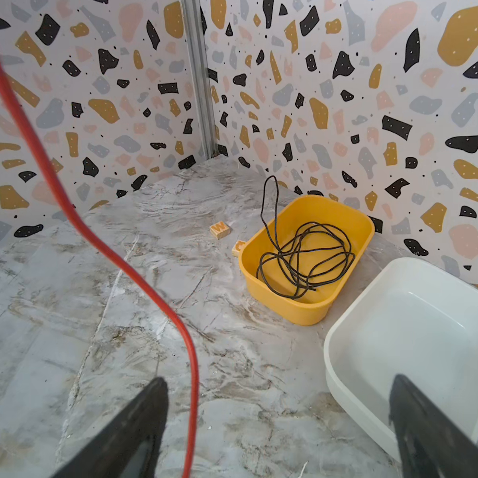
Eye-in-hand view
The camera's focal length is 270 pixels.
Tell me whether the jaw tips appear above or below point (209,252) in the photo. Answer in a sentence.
The jaw tips appear below point (209,252) in the photo.
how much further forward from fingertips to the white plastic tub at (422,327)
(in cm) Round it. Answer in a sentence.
It's 24 cm.
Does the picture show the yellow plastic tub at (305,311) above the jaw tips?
Yes.
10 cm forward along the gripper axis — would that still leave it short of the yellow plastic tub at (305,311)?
Yes.
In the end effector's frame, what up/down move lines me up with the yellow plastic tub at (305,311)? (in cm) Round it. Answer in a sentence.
It's 16 cm down.
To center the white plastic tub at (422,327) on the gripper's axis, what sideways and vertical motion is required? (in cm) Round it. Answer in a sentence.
The gripper should go 22 cm right and 21 cm down.
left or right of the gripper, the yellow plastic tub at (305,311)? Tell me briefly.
Looks like right.
